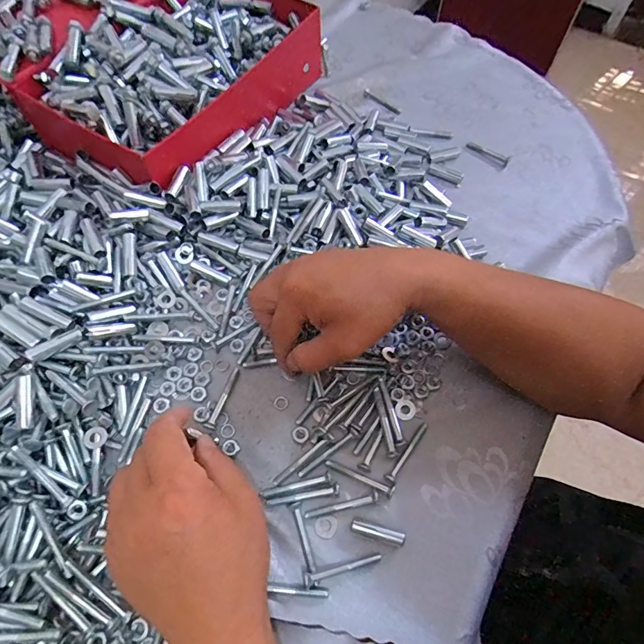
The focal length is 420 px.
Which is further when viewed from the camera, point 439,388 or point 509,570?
point 509,570

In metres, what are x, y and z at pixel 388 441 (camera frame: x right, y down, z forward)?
(0.053, 0.095, 0.327)

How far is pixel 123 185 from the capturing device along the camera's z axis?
41.2 centimetres

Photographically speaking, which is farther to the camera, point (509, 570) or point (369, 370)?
point (509, 570)

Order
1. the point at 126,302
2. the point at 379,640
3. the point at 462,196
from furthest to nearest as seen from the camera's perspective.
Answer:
the point at 462,196 → the point at 126,302 → the point at 379,640

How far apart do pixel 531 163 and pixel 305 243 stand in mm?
298

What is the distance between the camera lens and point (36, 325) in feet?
1.089

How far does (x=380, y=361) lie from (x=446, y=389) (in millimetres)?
62

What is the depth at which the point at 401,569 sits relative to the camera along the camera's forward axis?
29.2 cm

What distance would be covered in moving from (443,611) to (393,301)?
8.53 inches

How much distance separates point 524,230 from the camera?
1.459ft

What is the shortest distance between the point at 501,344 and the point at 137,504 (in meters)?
0.264

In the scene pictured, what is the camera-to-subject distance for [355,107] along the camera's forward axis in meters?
0.521

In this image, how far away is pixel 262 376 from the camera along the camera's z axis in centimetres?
36.1

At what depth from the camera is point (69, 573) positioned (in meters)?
0.276

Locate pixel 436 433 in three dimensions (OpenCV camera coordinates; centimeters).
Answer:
(9.4, 9.1, 33.7)

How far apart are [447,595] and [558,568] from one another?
22.3 cm

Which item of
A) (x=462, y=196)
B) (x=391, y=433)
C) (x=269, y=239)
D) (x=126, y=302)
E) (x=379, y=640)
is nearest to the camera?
(x=379, y=640)

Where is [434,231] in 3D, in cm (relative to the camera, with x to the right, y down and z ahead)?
(11.4, -9.1, 42.2)

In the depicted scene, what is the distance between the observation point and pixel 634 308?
1.032 ft

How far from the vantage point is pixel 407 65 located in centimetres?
57.3

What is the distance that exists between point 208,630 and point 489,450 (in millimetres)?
236

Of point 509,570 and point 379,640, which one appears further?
point 509,570
